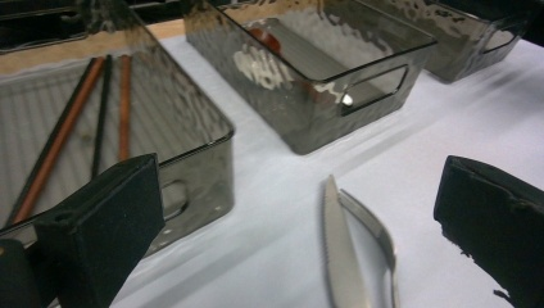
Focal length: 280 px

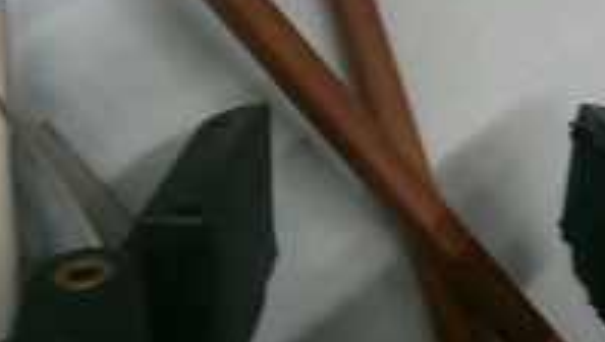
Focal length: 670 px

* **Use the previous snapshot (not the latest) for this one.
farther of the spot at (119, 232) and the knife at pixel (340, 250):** The knife at pixel (340, 250).
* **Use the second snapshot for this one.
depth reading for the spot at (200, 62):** 0.115 m.
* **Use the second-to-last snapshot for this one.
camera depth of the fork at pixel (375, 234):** 0.197 m.
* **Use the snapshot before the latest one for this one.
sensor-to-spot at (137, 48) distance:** 0.283 m.
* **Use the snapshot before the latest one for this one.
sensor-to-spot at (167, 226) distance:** 0.169 m.
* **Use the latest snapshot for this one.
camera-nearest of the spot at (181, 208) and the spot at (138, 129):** The spot at (181, 208).
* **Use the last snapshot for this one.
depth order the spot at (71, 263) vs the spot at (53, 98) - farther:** The spot at (53, 98).
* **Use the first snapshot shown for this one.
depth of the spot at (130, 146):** 0.239 m.
